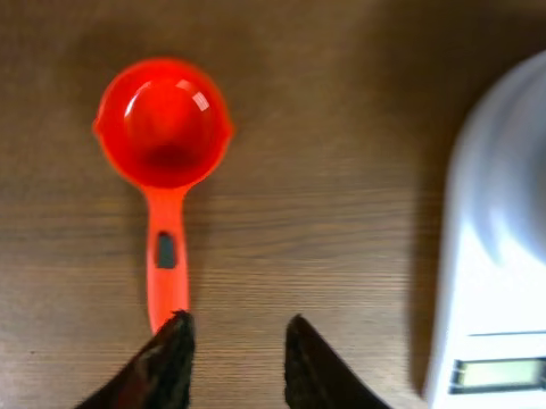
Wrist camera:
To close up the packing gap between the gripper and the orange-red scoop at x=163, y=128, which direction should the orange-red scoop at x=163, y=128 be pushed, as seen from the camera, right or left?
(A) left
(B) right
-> (B) right
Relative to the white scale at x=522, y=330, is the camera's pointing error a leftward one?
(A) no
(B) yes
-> (B) yes
